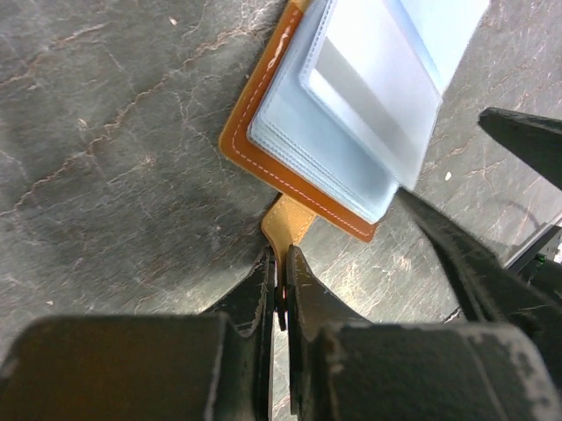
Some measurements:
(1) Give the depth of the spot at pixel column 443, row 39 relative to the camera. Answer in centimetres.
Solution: 16.8 cm
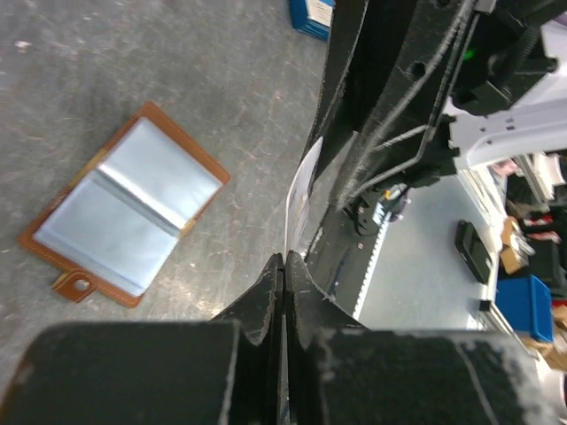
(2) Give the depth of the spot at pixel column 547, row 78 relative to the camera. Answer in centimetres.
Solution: 28.2 cm
